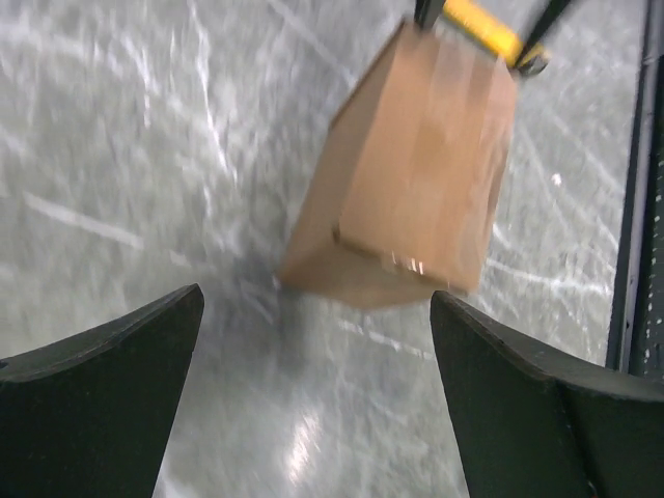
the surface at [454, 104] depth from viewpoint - 17.0 centimeters.
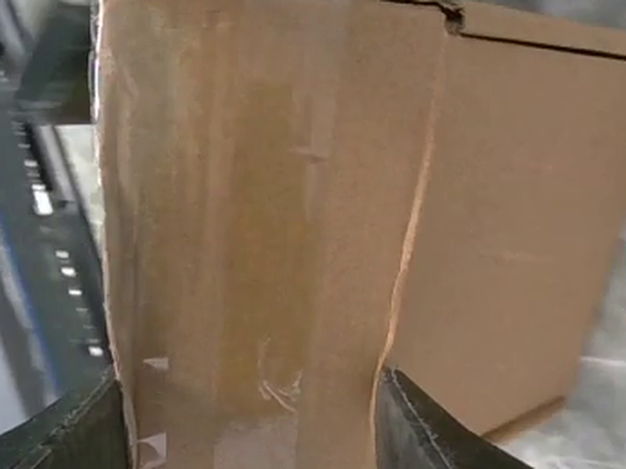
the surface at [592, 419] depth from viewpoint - 22.6 centimeters.
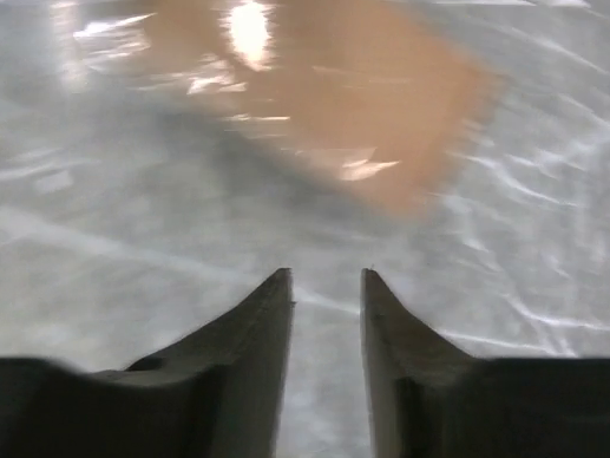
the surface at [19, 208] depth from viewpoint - 23.7 centimeters.
